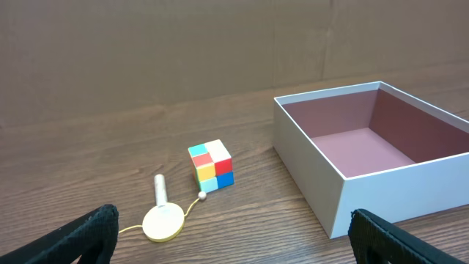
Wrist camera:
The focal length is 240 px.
Which way is the colour cube near x=210, y=157 from the fingertips, left or right, and how far in cm? No need to be exact. Digits only. Use signs: + is left.

3

How far forward must the end effector still travel before its fingertips come level with the colour cube near x=210, y=157 in cm? No need to be exact. Digits only.

20

